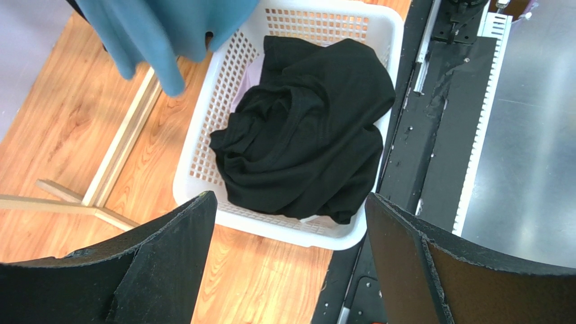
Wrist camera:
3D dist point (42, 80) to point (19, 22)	110 mm
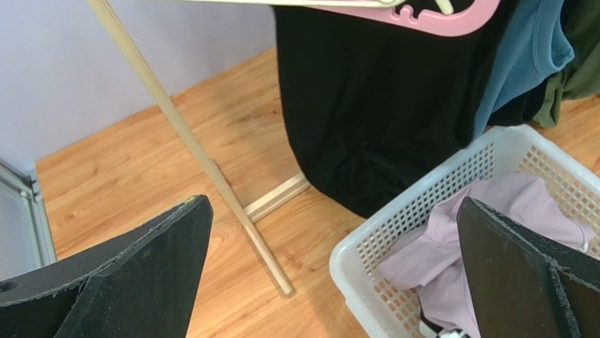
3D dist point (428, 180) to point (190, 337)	395 mm
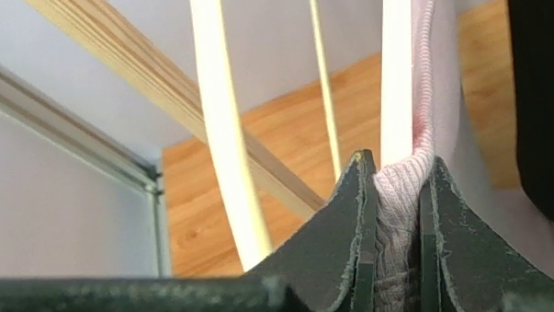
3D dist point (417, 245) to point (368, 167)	33 mm
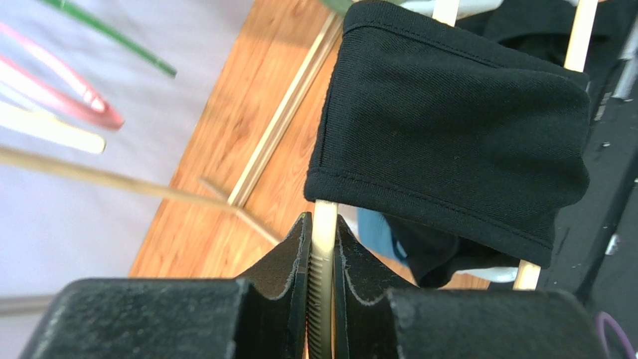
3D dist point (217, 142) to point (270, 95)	168 mm
